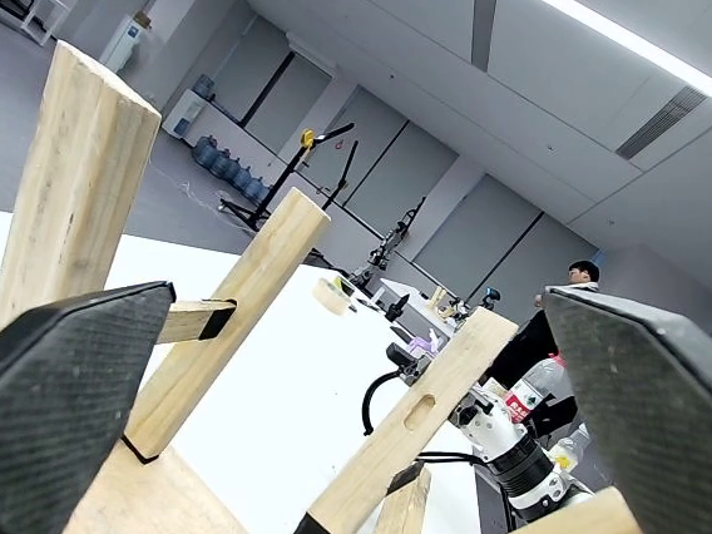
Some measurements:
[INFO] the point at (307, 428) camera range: 49.7 centimeters.
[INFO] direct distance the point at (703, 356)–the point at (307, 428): 50.1 centimeters.
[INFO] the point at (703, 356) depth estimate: 5.1 centimeters.
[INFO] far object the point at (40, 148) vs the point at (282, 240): The point at (282, 240).
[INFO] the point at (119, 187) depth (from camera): 14.1 centimeters.
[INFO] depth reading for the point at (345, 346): 87.7 centimeters.
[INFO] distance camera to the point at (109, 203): 14.1 centimeters.
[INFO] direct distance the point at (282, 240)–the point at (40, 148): 13.9 centimeters.
